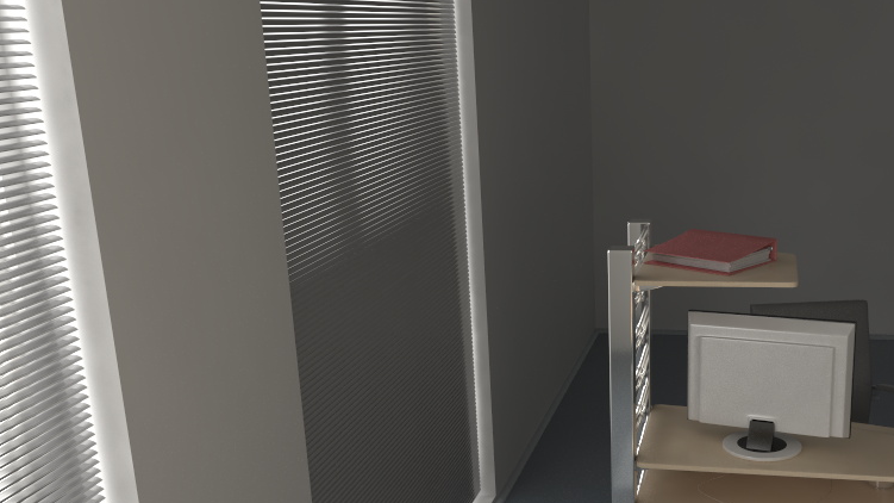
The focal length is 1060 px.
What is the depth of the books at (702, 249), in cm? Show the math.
Opposite edges: (655, 245), (776, 259)
Physical size ≈ 38.4 cm
Apparent size = √((776 - 655)² + (259 - 245)²) = 122 px
Depth = focal length · physical size / apparent size = 1060 · 38.4 / 122 = 333.6 cm
